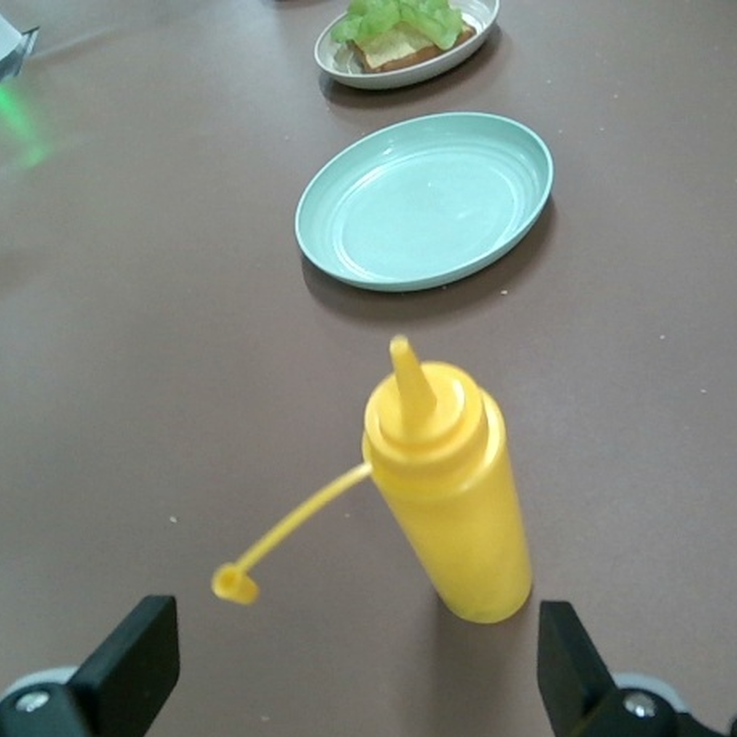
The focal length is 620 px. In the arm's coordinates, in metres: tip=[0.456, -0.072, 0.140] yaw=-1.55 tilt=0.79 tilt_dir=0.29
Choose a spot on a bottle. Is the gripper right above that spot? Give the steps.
Bottle: at (435, 442)
Spot straight below the gripper: (463, 707)
Offset right in the image ≈ 0.023 m (measured in the arm's xy plane; from this camera angle, the point appears left of the landing spot)
Offset up in the image ≈ 0.046 m
Image right, in the arm's axes = (cos(yaw), sin(yaw)) = (cos(-1.55), sin(-1.55)) = (0.021, -1.000)
Image up, in the arm's axes = (-sin(yaw), cos(yaw)) = (1.000, 0.021)
Move = offset right · image right + offset up · image up = 0.023 · (0.021, -1.000) + 0.046 · (1.000, 0.021) = (0.046, -0.022) m
Goal = tip + move = (0.456, -0.072) + (0.046, -0.022) = (0.502, -0.094) m
Distance to move = √(0.046² + (-0.022)²) = 0.051 m
Lined up (within 0.02 m)? 0.051 ≥ 0.02, so no
